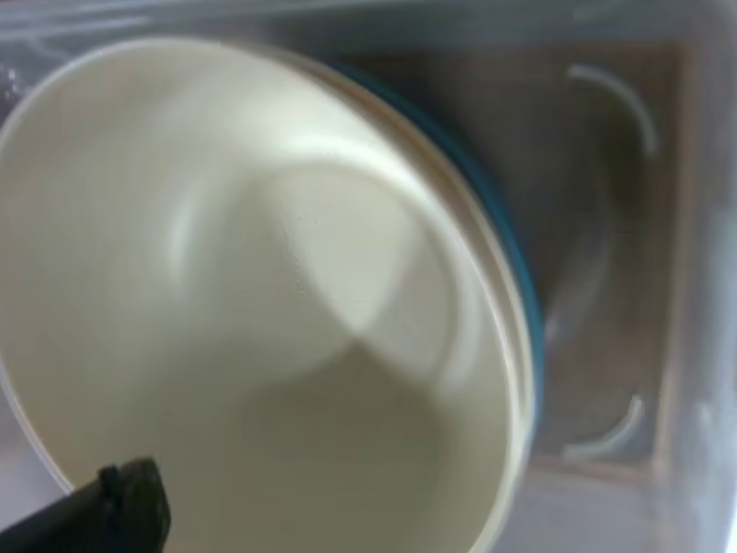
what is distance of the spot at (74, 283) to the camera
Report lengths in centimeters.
Roughly 21.3 cm.

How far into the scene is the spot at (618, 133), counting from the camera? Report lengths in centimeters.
Estimated at 18.8 cm.

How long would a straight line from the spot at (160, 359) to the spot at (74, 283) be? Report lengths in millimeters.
Somewhere around 42 mm.

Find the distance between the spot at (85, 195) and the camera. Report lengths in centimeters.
The depth is 20.3 cm.

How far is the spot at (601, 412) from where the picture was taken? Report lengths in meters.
I'd say 0.221 m.

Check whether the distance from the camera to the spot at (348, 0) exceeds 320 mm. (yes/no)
no

